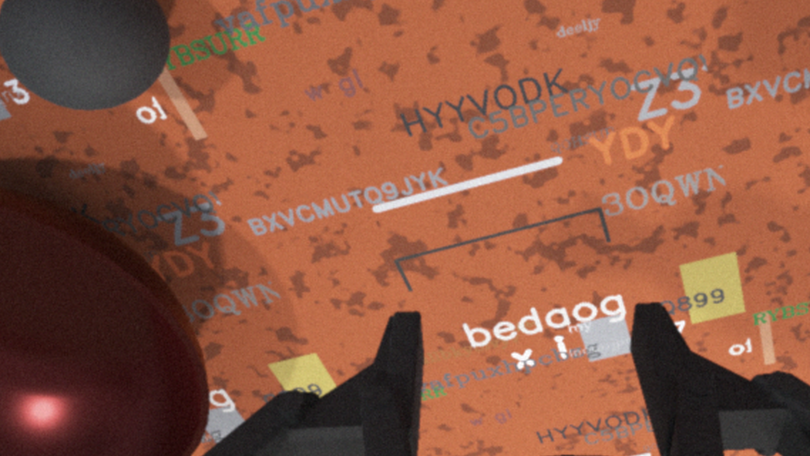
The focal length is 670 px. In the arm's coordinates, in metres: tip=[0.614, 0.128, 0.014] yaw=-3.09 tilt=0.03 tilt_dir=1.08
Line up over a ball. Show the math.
Ball: at (83, 34)
Spot straight below the gripper: (506, 98)
Offset right in the image ≈ -0.113 m
Offset up in the image ≈ 0.042 m
Image right, in the arm's axes = (cos(yaw), sin(yaw)) = (cos(-3.09), sin(-3.09)) = (-0.999, -0.052)
Image up, in the arm's axes = (-sin(yaw), cos(yaw)) = (0.052, -0.999)
Move = offset right × image right + offset up × image up = -0.113 × (-0.999, -0.052) + 0.042 × (0.052, -0.999) = (0.115, -0.036) m
New position = tip + move = (0.614, 0.128) + (0.115, -0.036) = (0.729, 0.092) m
Length of the move = √(0.115² + (-0.036)²) = 0.121 m
Already lined up (within 0.02 m)? 0.121 ≥ 0.02, so no
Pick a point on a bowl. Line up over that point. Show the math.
Bowl: at (79, 362)
Spot straight below the gripper: (506, 98)
Offset right in the image ≈ -0.182 m
Offset up in the image ≈ -0.121 m
Image right, in the arm's axes = (cos(yaw), sin(yaw)) = (cos(-3.09), sin(-3.09)) = (-0.999, -0.052)
Image up, in the arm's axes = (-sin(yaw), cos(yaw)) = (0.052, -0.999)
Move = offset right × image right + offset up × image up = -0.182 × (-0.999, -0.052) + (-0.121) × (0.052, -0.999) = (0.176, 0.130) m
New position = tip + move = (0.614, 0.128) + (0.176, 0.130) = (0.790, 0.258) m
Length of the move = √(0.176² + 0.130²) = 0.219 m
Already lined up (within 0.02 m)? 0.219 ≥ 0.02, so no
